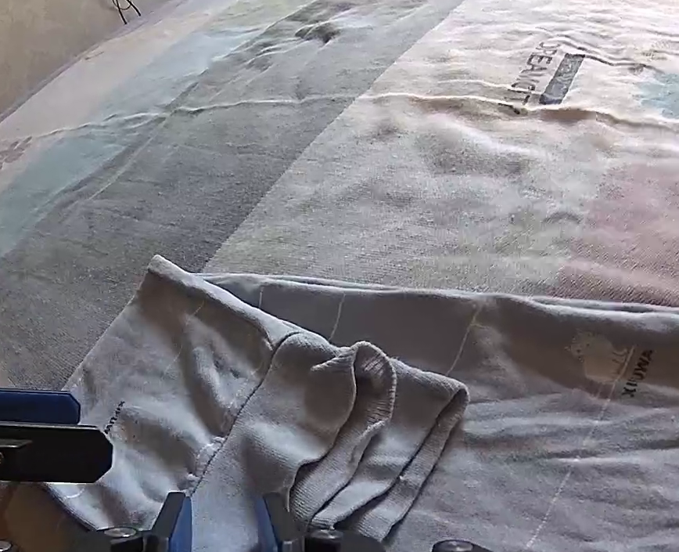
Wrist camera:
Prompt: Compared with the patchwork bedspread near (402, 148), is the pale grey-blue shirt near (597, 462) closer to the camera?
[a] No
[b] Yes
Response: [b]

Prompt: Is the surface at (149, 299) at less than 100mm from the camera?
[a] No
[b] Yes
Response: [a]

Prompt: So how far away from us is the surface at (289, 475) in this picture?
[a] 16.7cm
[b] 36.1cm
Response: [a]

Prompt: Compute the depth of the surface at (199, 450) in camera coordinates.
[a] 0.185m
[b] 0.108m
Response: [a]

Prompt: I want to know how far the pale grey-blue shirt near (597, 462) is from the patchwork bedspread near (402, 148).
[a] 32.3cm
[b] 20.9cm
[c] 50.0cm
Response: [b]

